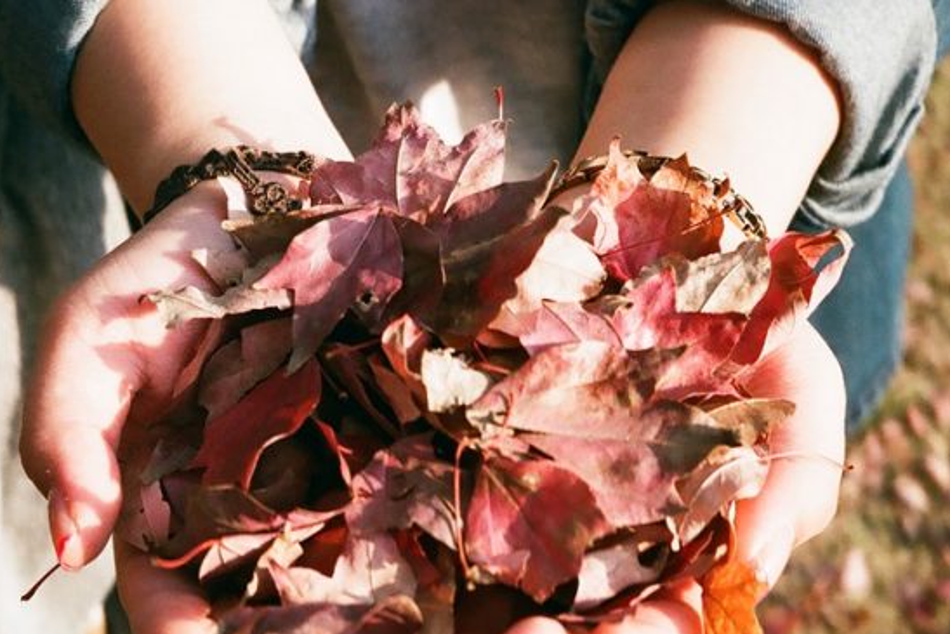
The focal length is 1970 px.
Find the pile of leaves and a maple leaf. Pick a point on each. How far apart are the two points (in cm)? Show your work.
Pile of leaves: pixel (473, 407), depth ≈ 52.2 cm
Maple leaf: pixel (605, 422), depth ≈ 53.3 cm
Difference in the image plane ≈ 3.6 cm
Depth difference = 53.3 − 52.2 = 1.1 cm
Straight-line distance = √(difference in the image plane² + depth difference²) = √(3.6² + 1.1²) = 3.8 cm
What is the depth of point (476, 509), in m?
0.53
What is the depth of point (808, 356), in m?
0.59
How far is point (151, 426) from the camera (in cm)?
57.1
